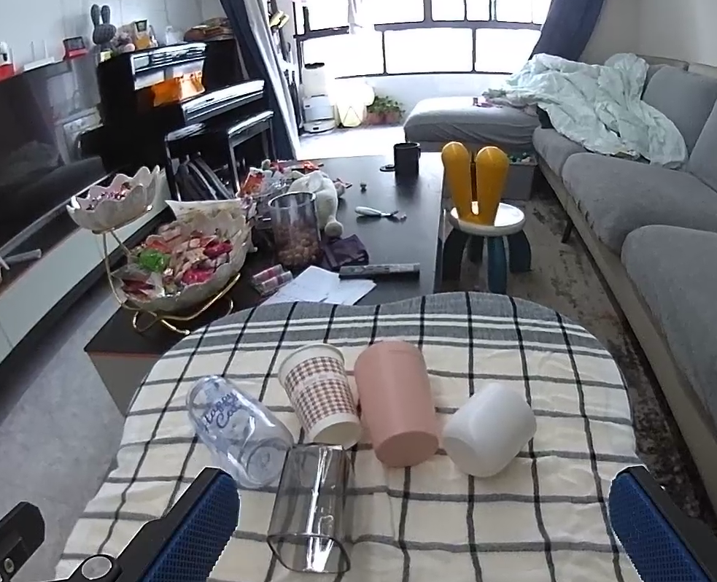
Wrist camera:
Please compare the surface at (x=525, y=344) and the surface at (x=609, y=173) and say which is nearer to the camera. Depth-wise, of the surface at (x=525, y=344) and the surface at (x=609, y=173), the nearer is the surface at (x=525, y=344).
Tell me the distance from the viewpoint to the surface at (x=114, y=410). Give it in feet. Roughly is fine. In camera coordinates, the surface at (x=114, y=410) has a depth of 4 ft.
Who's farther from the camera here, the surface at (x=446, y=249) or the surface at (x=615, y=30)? Of the surface at (x=446, y=249) and the surface at (x=615, y=30), the more remote from the camera is the surface at (x=615, y=30).
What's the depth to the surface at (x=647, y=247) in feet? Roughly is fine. The estimated depth of the surface at (x=647, y=247) from the camera is 3 ft.
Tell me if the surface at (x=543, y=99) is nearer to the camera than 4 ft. No.
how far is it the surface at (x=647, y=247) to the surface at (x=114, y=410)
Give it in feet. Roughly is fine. From the surface at (x=647, y=247) to the surface at (x=114, y=410) it is 5 ft.
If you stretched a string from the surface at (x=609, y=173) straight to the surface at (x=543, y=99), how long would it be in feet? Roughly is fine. The estimated distance from the surface at (x=543, y=99) to the surface at (x=609, y=173) is 3 ft.
